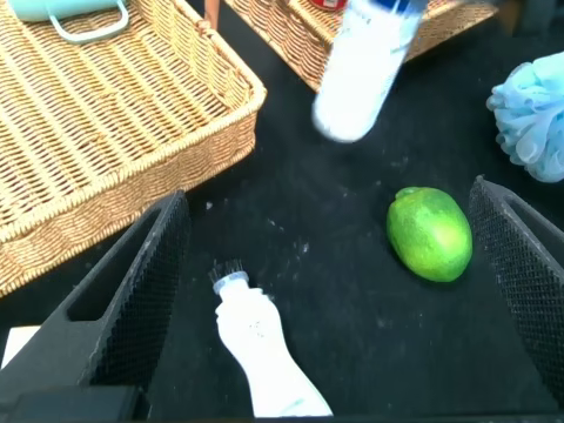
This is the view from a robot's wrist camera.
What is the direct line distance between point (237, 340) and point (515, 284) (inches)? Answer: 7.6 in.
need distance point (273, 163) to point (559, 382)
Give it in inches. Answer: 11.8 in.
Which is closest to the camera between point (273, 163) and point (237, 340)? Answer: Point (237, 340).
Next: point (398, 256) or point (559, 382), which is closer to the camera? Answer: Point (559, 382).
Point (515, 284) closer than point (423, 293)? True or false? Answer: True.
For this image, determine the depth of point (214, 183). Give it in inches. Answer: 13.4 in.
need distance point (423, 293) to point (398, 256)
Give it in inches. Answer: 1.5 in.
